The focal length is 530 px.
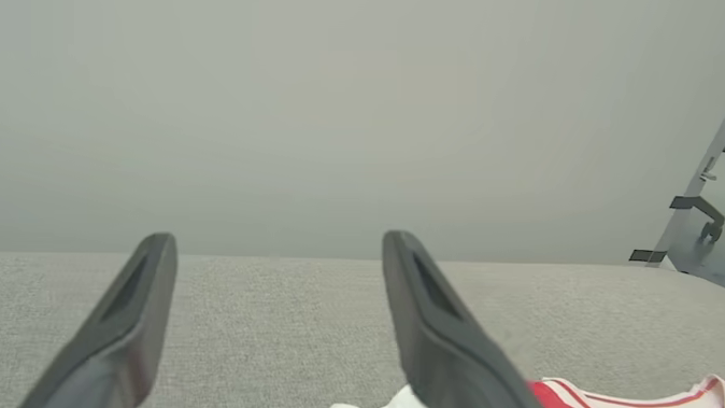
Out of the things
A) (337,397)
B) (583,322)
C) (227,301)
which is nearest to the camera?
(337,397)

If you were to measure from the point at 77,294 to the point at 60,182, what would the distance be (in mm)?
306

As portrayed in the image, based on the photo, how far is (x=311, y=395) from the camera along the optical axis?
307 millimetres

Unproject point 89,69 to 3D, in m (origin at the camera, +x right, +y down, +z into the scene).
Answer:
(-0.299, -0.151, 0.537)

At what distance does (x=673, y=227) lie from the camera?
0.90 m

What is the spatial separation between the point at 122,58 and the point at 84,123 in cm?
8.9

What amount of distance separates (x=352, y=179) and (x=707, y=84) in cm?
49.3

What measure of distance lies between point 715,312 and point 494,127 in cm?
30.8

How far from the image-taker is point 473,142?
72.5cm

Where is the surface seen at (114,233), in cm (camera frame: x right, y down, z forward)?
(-31.7, 3.7, 63.1)

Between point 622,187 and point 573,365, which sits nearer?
point 573,365

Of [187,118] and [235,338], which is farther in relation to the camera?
[187,118]

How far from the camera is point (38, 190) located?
1.893 feet

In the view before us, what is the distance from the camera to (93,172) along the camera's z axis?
58.9cm

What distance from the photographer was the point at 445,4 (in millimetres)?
630

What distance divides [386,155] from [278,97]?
0.537 ft

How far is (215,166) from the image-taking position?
63.3 cm

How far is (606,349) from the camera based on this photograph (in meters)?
0.45

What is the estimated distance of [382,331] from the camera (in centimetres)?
38.8

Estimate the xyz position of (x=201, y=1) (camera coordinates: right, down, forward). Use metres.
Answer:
(-0.171, -0.218, 0.544)

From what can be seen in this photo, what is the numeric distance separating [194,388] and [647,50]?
0.70 m

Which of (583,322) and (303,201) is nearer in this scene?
(583,322)

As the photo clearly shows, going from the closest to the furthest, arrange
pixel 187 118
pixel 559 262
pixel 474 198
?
pixel 187 118 < pixel 474 198 < pixel 559 262
